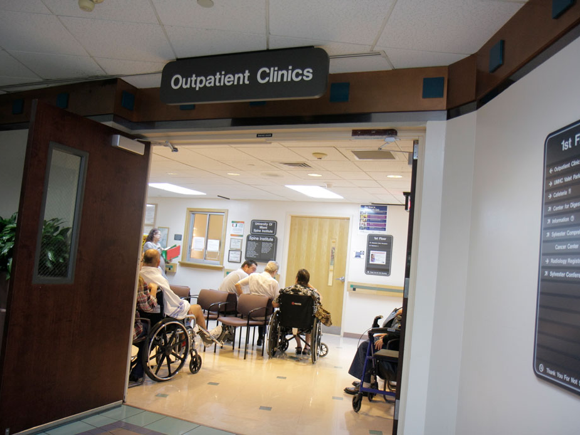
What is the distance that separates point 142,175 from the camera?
12.4 feet

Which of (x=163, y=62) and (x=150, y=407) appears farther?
(x=150, y=407)

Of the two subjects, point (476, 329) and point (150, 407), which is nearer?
point (476, 329)

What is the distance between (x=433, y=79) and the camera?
9.47 ft

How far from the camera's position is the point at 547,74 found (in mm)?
1975

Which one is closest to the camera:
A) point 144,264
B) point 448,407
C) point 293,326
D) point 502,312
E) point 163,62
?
point 502,312

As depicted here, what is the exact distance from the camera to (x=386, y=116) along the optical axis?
2.94 m

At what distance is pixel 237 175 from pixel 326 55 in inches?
160

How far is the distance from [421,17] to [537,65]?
0.61 meters

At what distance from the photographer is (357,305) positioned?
842 cm

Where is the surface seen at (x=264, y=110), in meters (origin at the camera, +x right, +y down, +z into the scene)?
(-0.19, -0.78, 3.26)

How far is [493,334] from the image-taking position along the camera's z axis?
224 cm

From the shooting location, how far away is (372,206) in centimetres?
860

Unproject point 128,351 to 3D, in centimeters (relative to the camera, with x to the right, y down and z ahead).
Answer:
(-134, 111, 371)

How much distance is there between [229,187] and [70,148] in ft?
15.9

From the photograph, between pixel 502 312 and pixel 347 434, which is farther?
pixel 347 434

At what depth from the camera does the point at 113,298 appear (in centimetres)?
353

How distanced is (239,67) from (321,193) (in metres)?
5.18

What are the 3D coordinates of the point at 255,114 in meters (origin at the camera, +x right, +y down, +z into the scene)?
(-0.25, -0.75, 3.29)

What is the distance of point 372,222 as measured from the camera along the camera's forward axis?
28.0ft

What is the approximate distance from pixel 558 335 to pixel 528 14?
1441mm

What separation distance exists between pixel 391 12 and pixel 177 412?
334 cm

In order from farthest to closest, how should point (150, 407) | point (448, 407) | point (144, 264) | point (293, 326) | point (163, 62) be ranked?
point (293, 326) > point (144, 264) > point (150, 407) > point (163, 62) > point (448, 407)
